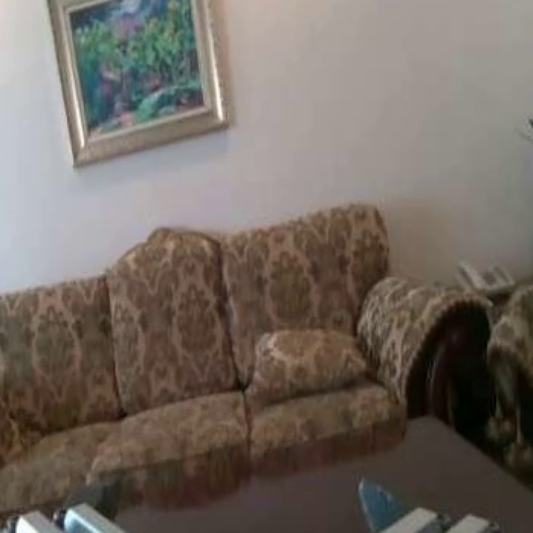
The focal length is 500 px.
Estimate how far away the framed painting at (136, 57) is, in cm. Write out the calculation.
Physical size: about 77.1 cm
Edge pixels: (60, 70), (216, 45)
Apparent size = sqrt((216 - 60)^2 + (70 - 45)^2) = 158 px
Distance from the camera = focal length * physical size / apparent size = 500 * 77.1 / 158 = 244.0 cm
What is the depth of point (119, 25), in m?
2.434
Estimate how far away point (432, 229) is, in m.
2.418
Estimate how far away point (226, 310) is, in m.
2.230
